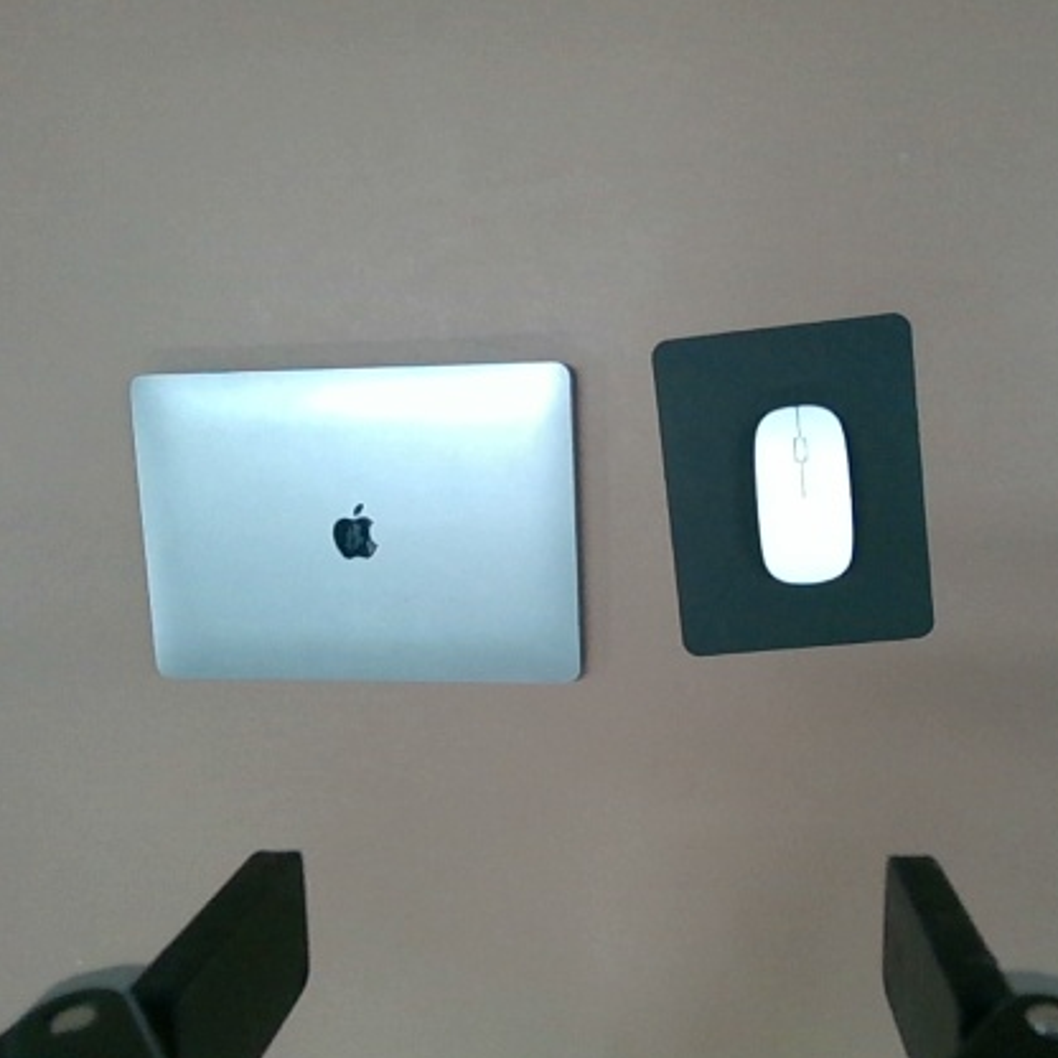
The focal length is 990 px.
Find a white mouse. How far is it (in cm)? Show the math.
Location: (804, 479)
Edge pixels: (797, 405), (809, 582)
Span in the image = √((809 - 797)² + (582 - 405)²) = 177 px
Real span ≈ 11.4 cm
Depth = focal length · real span / span in the image = 990 · 11.4 / 177 = 63.8 cm
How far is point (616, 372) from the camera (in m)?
0.638
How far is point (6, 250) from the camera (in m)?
0.667
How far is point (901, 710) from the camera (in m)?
0.648
